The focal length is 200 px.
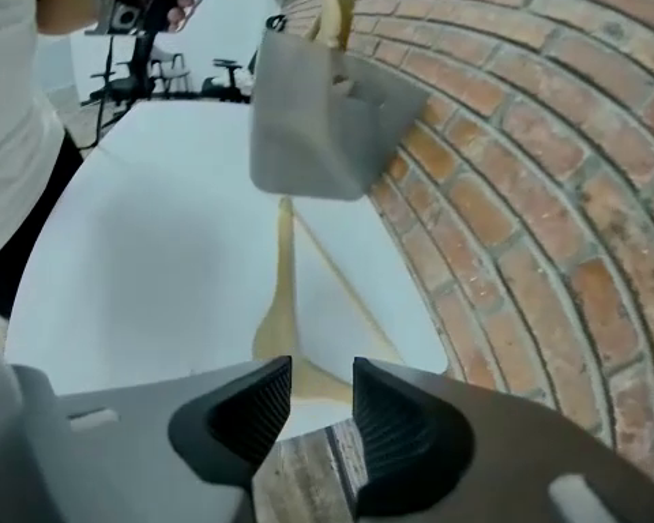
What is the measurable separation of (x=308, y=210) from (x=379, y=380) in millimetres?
306

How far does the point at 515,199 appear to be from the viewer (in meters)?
0.183

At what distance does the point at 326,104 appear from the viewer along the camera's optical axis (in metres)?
0.215

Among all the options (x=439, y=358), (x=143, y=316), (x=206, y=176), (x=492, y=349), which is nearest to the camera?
(x=143, y=316)

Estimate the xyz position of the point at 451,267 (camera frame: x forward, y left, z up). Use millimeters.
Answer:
(273, -182, -10)

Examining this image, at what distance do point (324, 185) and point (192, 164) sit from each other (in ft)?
0.841

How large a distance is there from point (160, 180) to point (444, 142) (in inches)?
18.44

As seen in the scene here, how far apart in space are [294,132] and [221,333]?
263 mm

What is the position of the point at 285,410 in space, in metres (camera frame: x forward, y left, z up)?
(0.089, 0.021, -0.075)

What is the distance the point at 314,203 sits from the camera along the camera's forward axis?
36.0cm

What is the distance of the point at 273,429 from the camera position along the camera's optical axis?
0.077m

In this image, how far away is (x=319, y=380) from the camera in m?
0.199

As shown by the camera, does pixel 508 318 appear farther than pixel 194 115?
No

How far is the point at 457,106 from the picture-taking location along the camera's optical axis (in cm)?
22.5

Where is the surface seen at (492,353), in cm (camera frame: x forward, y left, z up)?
(21.3, -21.6, -12.2)

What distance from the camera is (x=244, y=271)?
0.820 feet

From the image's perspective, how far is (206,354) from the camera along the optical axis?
0.187m

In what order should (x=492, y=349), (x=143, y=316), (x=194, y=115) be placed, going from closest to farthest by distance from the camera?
(x=143, y=316) → (x=492, y=349) → (x=194, y=115)

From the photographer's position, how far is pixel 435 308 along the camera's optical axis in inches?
11.88

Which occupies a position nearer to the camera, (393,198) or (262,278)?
(262,278)

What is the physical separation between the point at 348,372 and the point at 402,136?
1.128 ft

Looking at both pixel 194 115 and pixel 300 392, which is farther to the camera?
pixel 194 115

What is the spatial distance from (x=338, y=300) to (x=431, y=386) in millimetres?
205
